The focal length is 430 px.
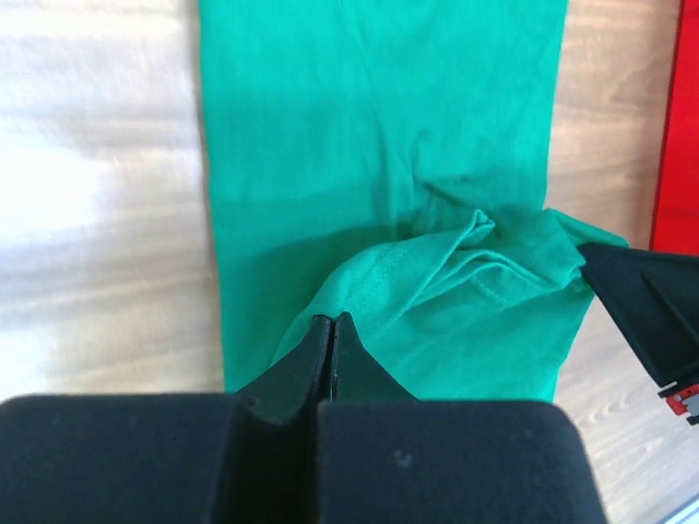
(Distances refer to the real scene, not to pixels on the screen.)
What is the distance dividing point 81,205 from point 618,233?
365 millimetres

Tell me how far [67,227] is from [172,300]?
5.1cm

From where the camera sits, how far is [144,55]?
0.560 feet

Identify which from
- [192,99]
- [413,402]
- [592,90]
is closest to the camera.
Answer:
[413,402]

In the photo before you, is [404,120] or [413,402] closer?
[413,402]

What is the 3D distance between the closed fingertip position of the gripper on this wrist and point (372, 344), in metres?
0.081

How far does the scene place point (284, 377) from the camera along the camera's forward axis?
0.088 meters

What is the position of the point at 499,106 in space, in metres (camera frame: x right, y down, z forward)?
(0.088, -0.096, 0.253)

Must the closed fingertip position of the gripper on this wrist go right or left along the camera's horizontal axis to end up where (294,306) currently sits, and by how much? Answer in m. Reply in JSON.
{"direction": "left", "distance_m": 0.023}

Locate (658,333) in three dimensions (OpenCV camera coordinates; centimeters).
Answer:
(14.4, 3.1, 19.9)

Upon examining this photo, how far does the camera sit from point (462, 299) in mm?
232

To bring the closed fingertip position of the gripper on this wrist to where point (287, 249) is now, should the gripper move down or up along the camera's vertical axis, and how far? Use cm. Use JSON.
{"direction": "up", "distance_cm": 2.8}

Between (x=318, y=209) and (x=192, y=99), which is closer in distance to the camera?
(x=192, y=99)

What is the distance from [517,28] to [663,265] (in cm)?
15.5

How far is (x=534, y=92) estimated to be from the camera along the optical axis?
10.36 inches

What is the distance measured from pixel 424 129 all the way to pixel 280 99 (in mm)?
82

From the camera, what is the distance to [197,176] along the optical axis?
0.189 meters

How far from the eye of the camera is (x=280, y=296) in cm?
21.4

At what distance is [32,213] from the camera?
0.165 m

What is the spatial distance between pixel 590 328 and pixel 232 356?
0.291 metres

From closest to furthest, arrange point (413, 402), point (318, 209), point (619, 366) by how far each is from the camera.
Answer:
point (413, 402)
point (318, 209)
point (619, 366)

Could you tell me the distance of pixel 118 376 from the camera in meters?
0.191

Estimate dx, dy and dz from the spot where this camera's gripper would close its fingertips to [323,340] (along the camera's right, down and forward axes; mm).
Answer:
(-1, 0, -37)

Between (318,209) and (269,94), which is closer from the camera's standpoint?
(269,94)

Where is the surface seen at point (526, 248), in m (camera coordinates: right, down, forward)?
(0.094, -0.010, 0.231)

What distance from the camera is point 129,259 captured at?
18.4cm

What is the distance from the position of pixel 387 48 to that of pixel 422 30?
24 mm
